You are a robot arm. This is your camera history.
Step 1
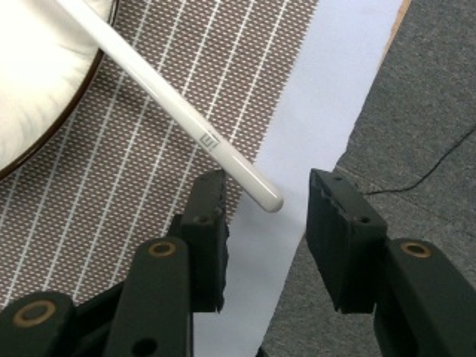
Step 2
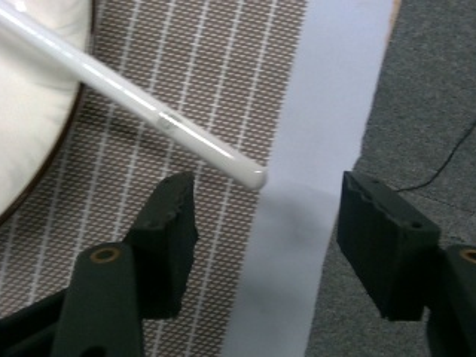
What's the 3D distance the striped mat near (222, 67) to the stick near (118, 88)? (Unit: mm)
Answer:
42 mm
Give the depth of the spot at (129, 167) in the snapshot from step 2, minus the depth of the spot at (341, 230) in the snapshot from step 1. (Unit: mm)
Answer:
46 mm
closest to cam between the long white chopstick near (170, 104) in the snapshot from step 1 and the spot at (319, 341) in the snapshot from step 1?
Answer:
the long white chopstick near (170, 104) in the snapshot from step 1
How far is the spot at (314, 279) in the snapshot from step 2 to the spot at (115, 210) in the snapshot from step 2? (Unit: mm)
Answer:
83 mm
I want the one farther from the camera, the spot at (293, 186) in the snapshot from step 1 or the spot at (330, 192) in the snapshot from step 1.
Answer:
the spot at (293, 186) in the snapshot from step 1
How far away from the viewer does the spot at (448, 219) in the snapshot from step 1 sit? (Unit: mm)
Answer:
828 mm
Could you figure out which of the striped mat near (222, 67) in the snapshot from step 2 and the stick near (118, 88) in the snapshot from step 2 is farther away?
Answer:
the striped mat
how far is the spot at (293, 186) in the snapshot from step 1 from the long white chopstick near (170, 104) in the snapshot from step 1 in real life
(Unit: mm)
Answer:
63 mm
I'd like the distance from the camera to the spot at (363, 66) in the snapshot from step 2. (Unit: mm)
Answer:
128 mm
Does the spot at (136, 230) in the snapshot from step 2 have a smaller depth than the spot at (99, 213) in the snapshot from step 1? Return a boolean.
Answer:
true
